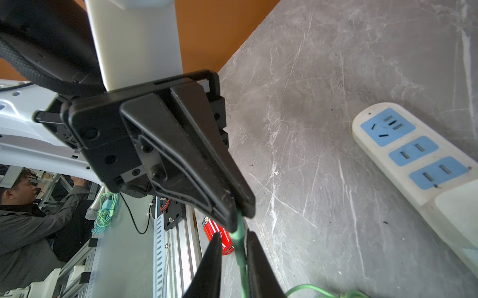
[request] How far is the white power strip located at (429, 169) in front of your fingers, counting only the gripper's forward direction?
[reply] 0.066 metres
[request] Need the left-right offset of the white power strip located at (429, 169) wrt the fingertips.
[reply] 0.176 metres right
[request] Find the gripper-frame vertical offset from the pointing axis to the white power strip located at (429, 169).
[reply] 0.002 metres up
